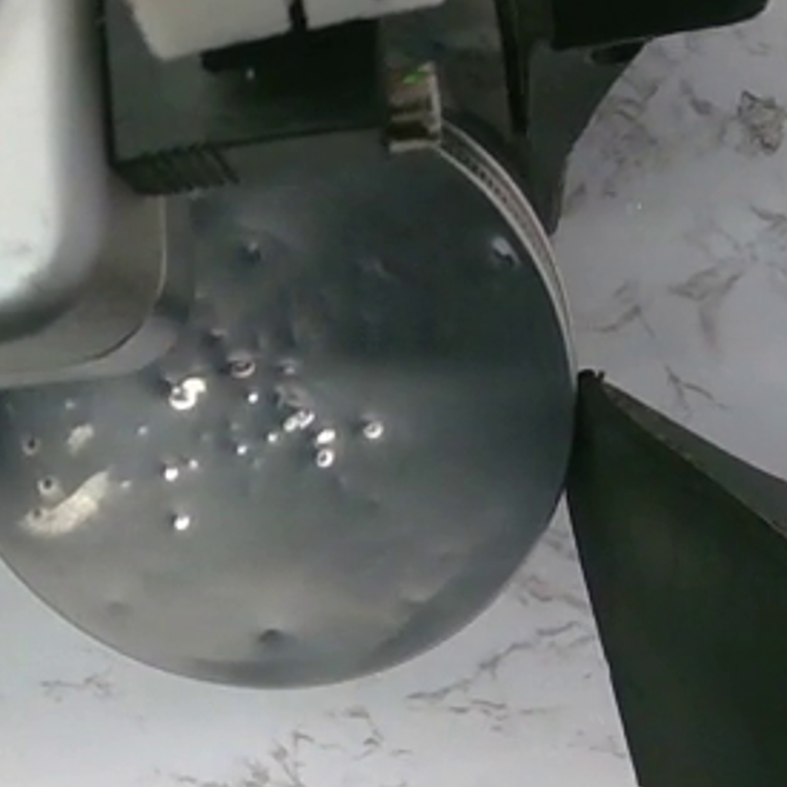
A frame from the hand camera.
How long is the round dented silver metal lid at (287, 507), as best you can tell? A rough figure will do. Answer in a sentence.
It measures roughly 3 inches.
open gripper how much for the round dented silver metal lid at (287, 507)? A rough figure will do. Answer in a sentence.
That'd be about 2 inches.
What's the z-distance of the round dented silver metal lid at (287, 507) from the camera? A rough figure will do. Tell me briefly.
6 inches.
